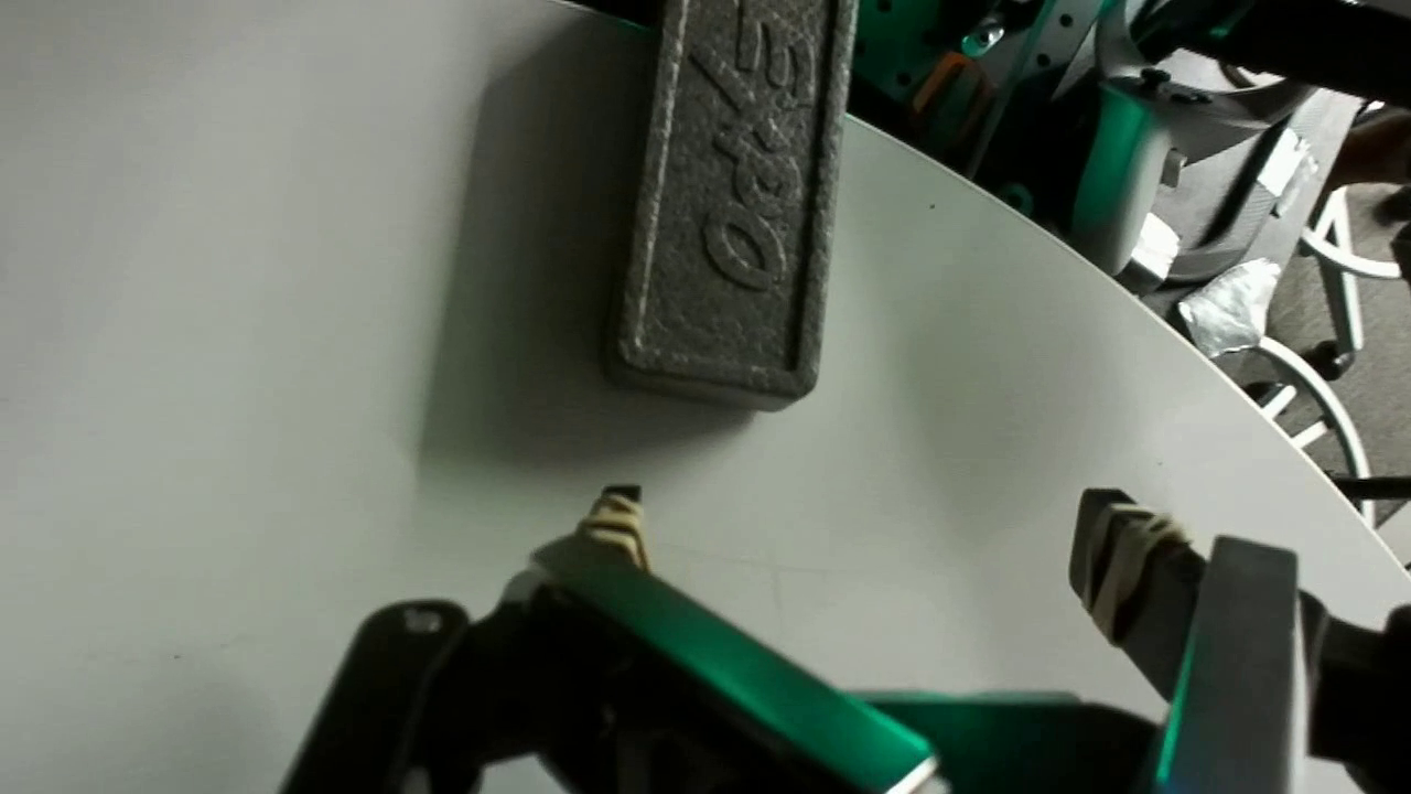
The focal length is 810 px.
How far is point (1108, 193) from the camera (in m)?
0.343
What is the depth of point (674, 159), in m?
0.194
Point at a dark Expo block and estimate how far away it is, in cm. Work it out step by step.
Pixel: (726, 210)
Edges: (637, 187), (833, 208)
Span in pixels = sqrt((833 - 637)^2 + (208 - 187)^2) = 197 px
True span ≈ 4.9 cm
Distance from the camera = focal length * true span / span in pixels = 810 * 4.9 / 197 = 20.1 cm
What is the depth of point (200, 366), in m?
0.196
